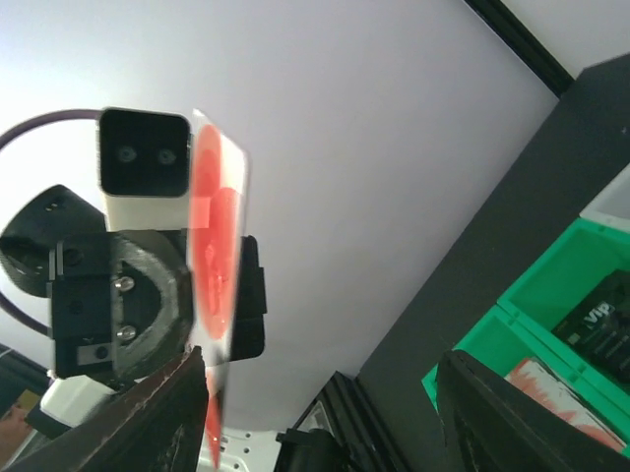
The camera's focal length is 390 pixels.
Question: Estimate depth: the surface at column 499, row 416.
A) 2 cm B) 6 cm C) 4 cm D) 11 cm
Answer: B)

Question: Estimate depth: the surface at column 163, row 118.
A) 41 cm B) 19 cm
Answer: B)

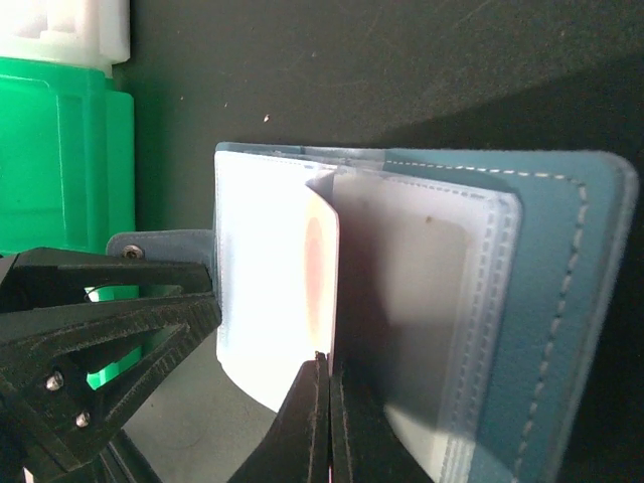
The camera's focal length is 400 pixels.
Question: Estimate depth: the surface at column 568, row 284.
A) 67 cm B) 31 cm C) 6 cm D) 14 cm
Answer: C)

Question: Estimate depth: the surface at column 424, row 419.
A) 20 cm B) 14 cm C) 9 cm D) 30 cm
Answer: C)

